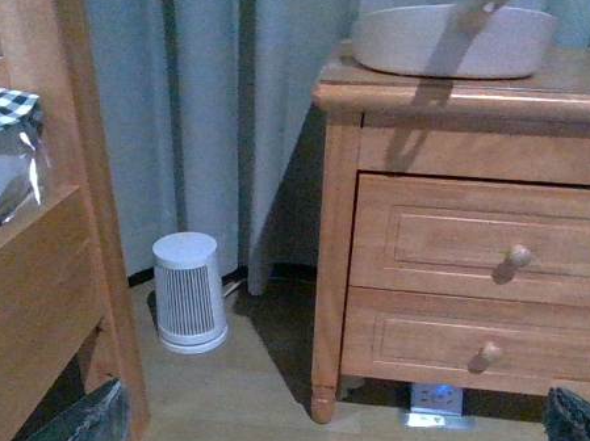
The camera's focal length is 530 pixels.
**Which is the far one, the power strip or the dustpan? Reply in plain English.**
I think the power strip.

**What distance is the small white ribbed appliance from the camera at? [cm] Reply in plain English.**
91.6 cm, roughly.

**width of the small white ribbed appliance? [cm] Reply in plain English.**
Around 11.7 cm across.

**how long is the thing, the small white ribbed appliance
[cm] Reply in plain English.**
Looks like 22.1 cm.

